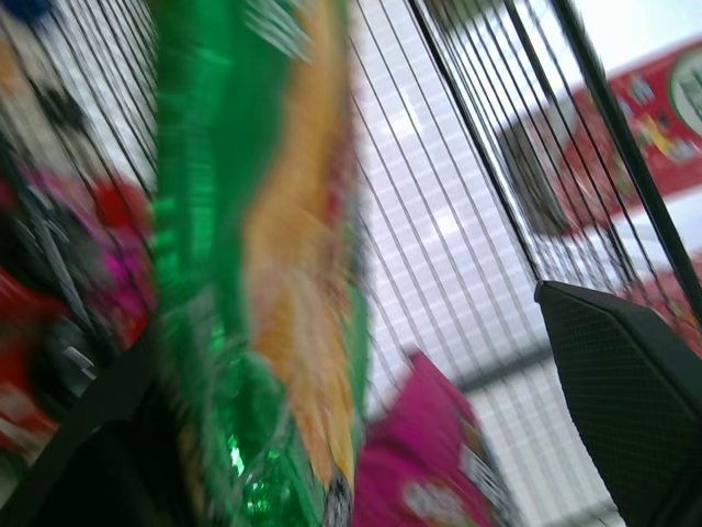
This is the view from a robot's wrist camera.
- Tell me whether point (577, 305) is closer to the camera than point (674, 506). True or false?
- false
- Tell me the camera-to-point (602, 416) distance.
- 7.6cm
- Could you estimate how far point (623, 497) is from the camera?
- 7.0cm
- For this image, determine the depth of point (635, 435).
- 6.8cm
